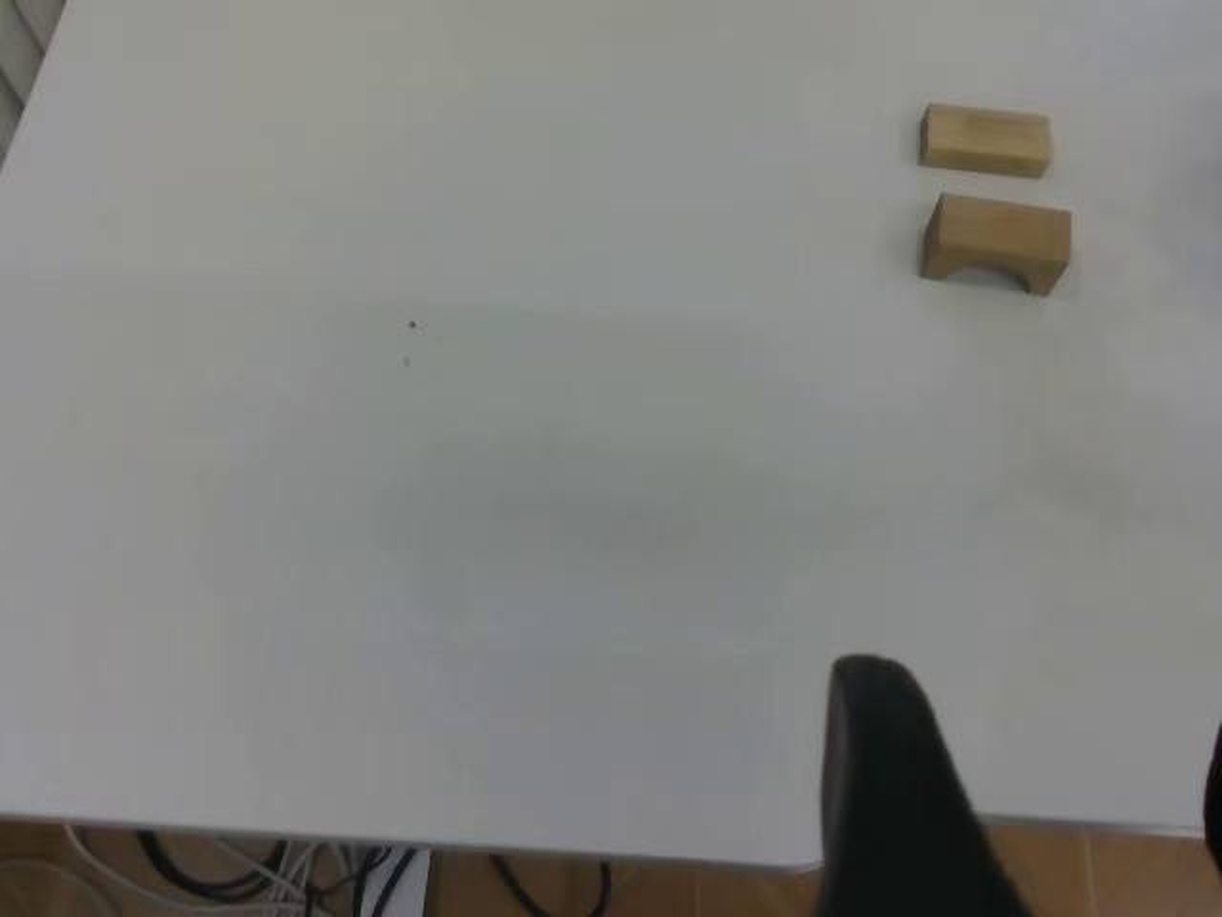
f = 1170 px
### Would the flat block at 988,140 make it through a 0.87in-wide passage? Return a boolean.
False

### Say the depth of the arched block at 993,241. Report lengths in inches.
21.6in

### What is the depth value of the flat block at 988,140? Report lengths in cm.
59.5cm

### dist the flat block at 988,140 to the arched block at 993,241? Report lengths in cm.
7.7cm

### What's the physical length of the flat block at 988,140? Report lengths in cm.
6.4cm

